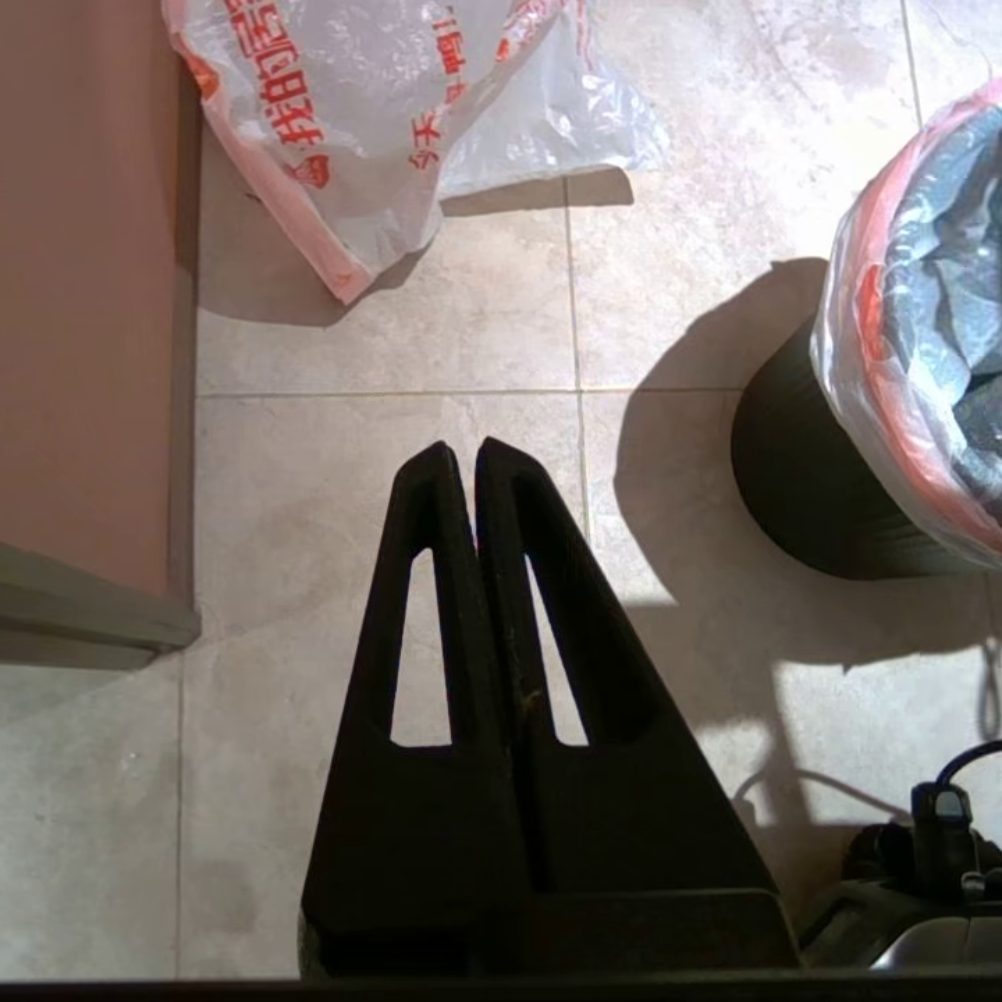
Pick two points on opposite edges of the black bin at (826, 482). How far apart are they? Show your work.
Real size ~ 17.0 cm
Edges: (755, 372), (888, 578)
Size in pixels = sqrt((888 - 755)**2 + (578 - 372)**2) = 245 px
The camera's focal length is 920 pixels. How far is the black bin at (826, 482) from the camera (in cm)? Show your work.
Distance from the camera = focal length * real size / size in pixels = 920 * 17.0 / 245 = 63.8 cm
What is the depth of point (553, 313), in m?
0.762
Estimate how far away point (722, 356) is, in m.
0.754
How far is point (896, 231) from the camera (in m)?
0.450
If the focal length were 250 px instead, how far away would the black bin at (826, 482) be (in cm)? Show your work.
Distance from the camera = focal length * real size / size in pixels = 250 * 17.0 / 245 = 17.3 cm
